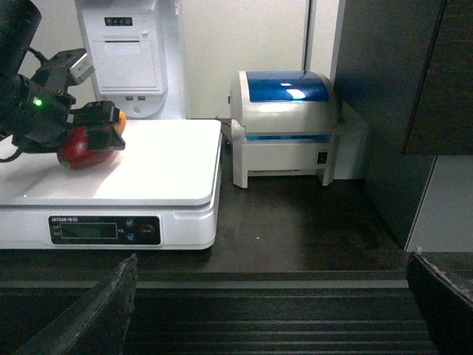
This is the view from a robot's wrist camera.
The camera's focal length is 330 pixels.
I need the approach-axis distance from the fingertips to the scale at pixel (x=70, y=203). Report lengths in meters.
It's 0.233 m.

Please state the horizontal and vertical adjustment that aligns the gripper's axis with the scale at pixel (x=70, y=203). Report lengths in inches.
It's 7.9 in left and 5.0 in down.

